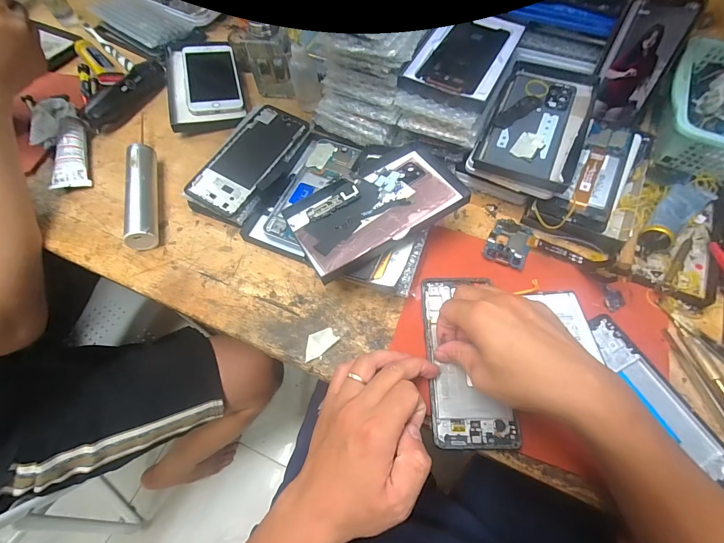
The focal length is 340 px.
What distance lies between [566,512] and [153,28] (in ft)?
2.982

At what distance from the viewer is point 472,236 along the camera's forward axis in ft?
1.310

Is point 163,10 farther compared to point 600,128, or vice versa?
point 163,10

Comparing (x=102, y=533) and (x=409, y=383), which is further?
(x=102, y=533)

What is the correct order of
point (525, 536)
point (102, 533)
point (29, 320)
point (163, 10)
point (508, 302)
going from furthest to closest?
point (102, 533), point (163, 10), point (525, 536), point (29, 320), point (508, 302)

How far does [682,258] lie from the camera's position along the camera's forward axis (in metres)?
0.367

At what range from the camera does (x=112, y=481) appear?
828 mm

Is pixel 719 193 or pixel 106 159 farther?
pixel 106 159

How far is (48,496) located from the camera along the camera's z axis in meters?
0.485

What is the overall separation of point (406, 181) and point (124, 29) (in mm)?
504

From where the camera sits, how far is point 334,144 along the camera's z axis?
0.444 meters

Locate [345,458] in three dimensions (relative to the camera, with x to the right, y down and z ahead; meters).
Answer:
(-0.012, 0.139, 0.255)

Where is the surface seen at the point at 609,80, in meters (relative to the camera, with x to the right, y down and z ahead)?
(0.297, -0.230, 0.413)

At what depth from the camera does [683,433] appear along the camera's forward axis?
0.296 m

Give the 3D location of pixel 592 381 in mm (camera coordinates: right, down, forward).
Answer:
(151, 72, 225)

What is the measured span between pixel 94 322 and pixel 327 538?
0.643m

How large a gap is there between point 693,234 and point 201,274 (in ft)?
1.817

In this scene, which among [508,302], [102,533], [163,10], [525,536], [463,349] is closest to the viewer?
[508,302]

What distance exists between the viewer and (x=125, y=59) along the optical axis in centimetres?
52.3

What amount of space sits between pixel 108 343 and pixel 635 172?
0.873 meters

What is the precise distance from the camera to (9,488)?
1.454ft

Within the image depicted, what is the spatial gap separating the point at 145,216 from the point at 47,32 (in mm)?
406

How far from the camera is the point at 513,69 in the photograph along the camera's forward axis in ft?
1.381
